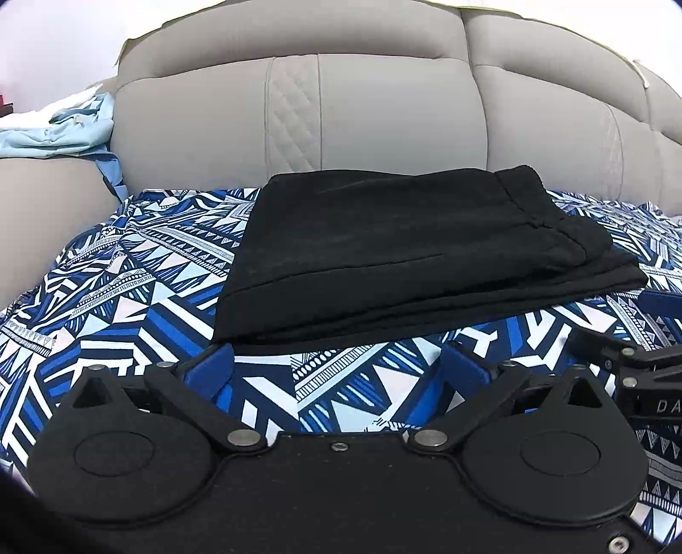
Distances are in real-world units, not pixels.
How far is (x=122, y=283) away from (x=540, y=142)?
0.66 meters

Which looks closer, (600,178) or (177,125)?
(177,125)

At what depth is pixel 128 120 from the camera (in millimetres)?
423

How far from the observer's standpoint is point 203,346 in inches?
6.24

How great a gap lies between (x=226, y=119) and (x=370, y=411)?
455mm

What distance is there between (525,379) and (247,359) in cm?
12.6

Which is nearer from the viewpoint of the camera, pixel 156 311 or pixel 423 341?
pixel 423 341

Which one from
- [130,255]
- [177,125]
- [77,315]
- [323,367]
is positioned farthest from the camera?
[177,125]

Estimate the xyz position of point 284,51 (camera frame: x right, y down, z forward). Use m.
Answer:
(-0.094, -0.361, 0.430)

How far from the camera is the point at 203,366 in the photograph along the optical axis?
0.11m

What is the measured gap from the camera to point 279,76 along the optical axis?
0.42 metres

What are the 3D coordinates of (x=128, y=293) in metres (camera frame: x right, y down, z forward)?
(-0.159, 0.018, 0.198)

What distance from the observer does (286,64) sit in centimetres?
42.1

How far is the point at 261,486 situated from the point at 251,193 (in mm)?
447

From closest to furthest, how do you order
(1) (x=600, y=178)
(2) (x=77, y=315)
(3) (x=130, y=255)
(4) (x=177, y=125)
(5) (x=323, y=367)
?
(5) (x=323, y=367)
(2) (x=77, y=315)
(3) (x=130, y=255)
(4) (x=177, y=125)
(1) (x=600, y=178)

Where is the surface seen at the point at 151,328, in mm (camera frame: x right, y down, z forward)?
(-116, 36, 168)

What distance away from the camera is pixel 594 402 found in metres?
0.07

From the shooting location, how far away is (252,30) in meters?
0.41

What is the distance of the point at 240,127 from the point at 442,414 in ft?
1.49

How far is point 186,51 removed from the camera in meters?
0.41

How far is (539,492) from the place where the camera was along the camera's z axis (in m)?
0.04

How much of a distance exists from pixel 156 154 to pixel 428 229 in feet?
1.48

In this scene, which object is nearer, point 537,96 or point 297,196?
point 297,196
